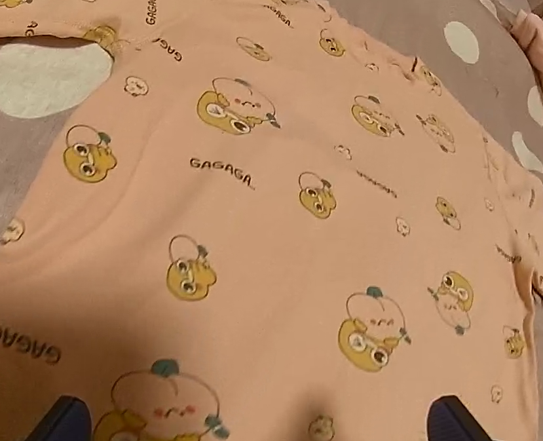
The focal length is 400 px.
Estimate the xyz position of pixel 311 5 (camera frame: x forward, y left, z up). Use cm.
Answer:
(30.9, -3.4, 18.6)

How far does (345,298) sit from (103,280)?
0.373ft

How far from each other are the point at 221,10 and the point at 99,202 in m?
0.172

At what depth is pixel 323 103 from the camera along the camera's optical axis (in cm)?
25.6

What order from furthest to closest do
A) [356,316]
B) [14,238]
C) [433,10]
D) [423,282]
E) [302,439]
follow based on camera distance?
[433,10] > [423,282] > [356,316] > [302,439] > [14,238]

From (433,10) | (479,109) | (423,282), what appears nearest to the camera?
(423,282)

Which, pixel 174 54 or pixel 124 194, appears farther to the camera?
pixel 174 54

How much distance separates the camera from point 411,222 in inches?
9.71

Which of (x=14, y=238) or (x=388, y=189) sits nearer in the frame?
(x=14, y=238)

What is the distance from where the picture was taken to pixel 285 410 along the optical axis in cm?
14.8

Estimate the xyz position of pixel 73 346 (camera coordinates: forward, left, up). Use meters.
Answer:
(0.118, 0.067, -0.040)

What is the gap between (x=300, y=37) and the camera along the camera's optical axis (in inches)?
11.06

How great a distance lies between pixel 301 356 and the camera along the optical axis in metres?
0.164

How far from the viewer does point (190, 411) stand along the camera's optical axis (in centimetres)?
12.9

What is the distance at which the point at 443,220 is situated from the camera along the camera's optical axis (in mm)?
268

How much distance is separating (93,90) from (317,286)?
14.5 cm

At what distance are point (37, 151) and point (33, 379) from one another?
94mm

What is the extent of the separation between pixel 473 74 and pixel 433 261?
37.3cm

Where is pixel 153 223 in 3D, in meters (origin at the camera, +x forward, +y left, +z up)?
(0.157, 0.047, -0.001)

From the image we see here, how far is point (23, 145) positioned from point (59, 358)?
0.304 feet

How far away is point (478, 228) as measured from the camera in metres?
0.290

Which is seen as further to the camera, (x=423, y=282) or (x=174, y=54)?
(x=423, y=282)

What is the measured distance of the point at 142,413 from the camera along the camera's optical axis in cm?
12.1
